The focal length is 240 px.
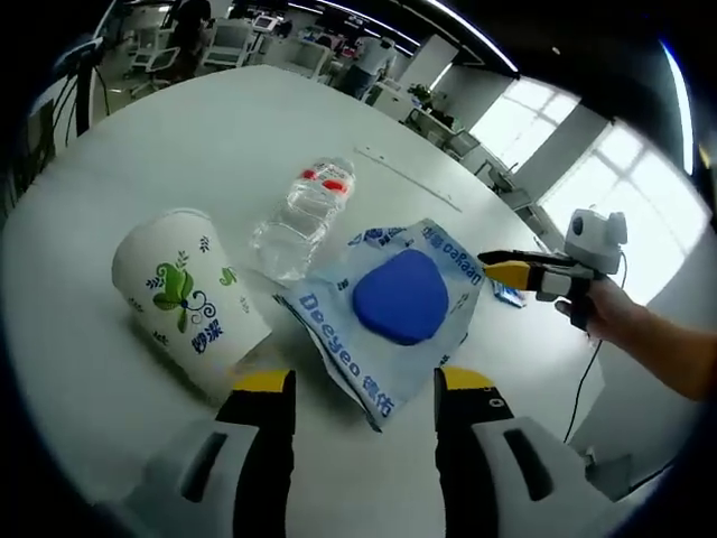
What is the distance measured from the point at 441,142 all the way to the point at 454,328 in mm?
3478

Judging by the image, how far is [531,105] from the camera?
245.9 centimetres

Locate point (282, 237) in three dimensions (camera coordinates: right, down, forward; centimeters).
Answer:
(-5.5, -2.0, 15.1)

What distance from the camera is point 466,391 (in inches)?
3.24

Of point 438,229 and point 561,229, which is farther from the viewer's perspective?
point 561,229

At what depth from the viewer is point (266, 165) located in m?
0.251

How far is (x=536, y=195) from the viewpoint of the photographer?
7.474 feet

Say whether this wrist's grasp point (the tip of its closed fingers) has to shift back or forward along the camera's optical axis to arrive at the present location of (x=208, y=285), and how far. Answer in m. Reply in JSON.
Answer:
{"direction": "back", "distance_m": 0.035}

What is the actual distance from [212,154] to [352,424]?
30.8 centimetres

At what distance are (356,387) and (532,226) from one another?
2.663 m

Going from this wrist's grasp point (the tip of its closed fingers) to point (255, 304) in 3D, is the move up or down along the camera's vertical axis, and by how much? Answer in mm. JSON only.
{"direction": "up", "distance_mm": 23}

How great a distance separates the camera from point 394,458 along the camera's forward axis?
0.131 meters

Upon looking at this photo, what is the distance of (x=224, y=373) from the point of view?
0.264 feet

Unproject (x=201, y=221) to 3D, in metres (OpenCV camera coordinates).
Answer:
(-0.091, -0.025, 0.106)

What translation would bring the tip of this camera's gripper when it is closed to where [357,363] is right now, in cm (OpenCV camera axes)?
(-0.2, 0.9, 1.2)

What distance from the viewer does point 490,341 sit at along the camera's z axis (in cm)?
27.9

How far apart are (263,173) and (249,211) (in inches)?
2.78

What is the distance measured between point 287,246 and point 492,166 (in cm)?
329.3

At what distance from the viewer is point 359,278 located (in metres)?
0.180

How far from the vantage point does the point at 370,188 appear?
343mm

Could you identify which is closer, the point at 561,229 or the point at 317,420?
the point at 317,420

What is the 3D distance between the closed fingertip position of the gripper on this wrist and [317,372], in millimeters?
46

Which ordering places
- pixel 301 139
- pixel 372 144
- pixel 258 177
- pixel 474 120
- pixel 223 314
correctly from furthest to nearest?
pixel 474 120, pixel 372 144, pixel 301 139, pixel 258 177, pixel 223 314

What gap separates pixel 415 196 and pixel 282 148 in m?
0.247

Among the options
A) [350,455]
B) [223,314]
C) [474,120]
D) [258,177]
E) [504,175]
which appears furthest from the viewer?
[474,120]

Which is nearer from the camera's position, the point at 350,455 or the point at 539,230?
the point at 350,455

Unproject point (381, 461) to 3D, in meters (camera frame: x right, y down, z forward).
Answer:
(0.012, 0.140, 0.126)
